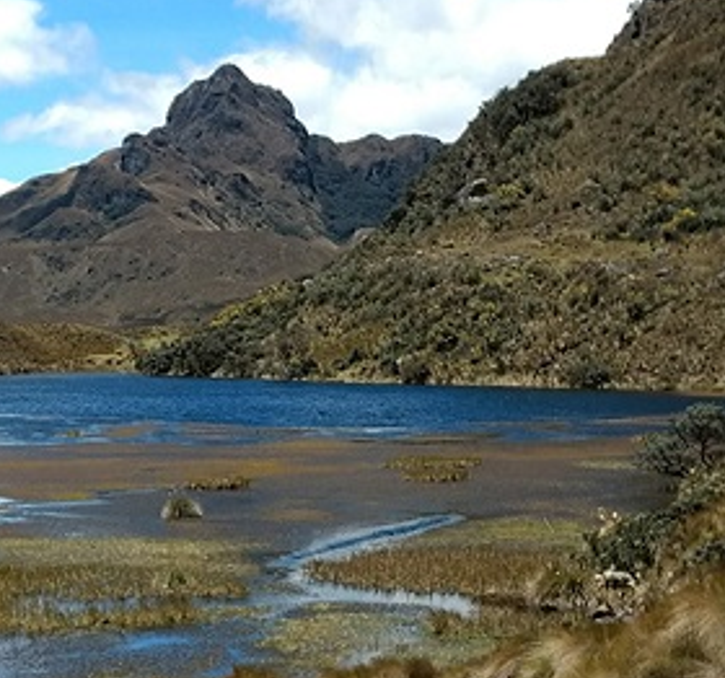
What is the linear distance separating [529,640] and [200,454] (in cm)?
6124

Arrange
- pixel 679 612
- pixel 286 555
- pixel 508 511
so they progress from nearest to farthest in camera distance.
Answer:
pixel 679 612 < pixel 286 555 < pixel 508 511

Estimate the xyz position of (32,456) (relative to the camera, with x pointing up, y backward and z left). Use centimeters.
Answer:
(-730, -7886, 2049)

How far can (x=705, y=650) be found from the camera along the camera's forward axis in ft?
48.9

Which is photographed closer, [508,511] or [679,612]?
[679,612]

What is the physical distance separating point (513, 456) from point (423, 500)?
753 inches

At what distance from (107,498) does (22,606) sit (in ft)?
78.5

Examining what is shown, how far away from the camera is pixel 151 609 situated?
32.9 meters

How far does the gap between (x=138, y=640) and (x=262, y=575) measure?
8.42 m

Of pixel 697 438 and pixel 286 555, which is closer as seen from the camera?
pixel 286 555

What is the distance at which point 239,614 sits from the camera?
32.5 meters

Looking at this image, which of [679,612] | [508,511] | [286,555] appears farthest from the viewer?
[508,511]

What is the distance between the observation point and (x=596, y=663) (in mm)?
15344

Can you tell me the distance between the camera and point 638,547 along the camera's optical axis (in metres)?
32.4

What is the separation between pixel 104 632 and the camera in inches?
1220

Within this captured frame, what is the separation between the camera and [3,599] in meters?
34.3

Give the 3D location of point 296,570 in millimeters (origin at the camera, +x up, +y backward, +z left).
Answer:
(-7117, -38932, 2024)

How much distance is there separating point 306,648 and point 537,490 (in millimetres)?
30241

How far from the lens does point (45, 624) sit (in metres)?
31.5

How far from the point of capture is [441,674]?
62.9ft

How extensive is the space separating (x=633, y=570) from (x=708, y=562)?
7.82 m

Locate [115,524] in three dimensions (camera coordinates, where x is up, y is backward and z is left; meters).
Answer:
(-7.15, -49.00, 9.57)

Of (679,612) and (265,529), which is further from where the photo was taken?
(265,529)
